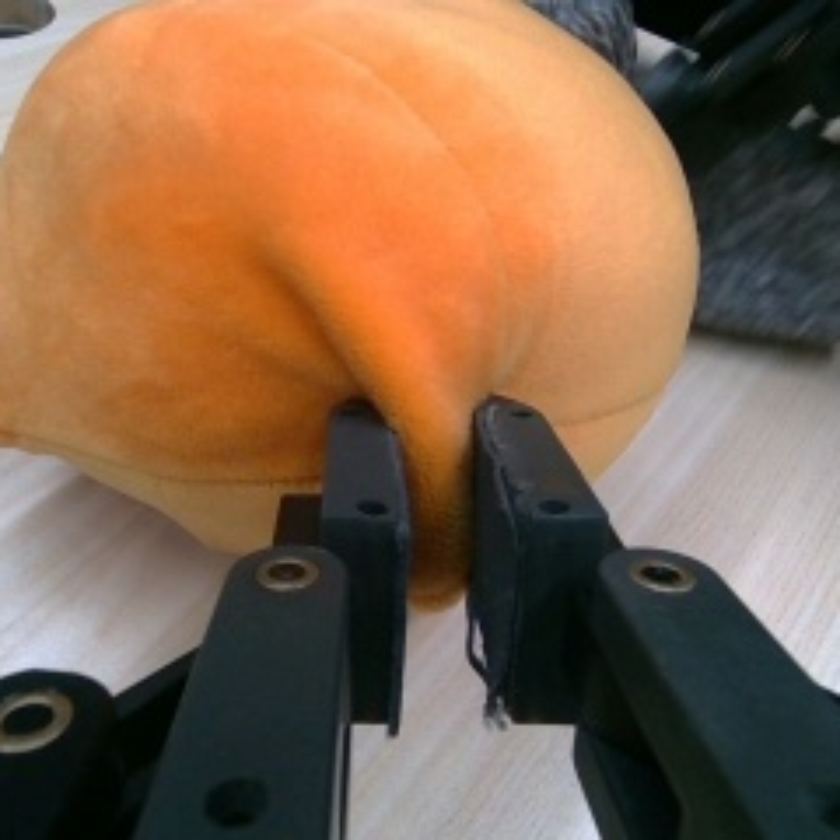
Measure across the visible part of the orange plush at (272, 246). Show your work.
Real size ≈ 11.2 cm
Endpoints: (2, 165), (675, 369)
Size in pixels = √((675 − 2)² + (369 − 165)²) = 703 px
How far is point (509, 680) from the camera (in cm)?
8.1
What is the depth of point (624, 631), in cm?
6.6
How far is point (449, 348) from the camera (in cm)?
9.4
